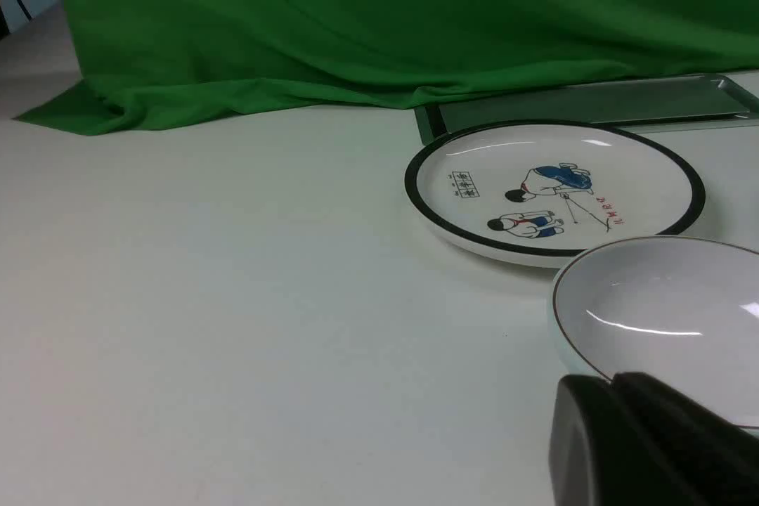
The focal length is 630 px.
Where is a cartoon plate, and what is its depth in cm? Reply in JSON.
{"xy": [529, 190], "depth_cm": 45.0}
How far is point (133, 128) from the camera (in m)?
0.606
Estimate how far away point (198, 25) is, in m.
0.595
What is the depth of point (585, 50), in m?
0.613
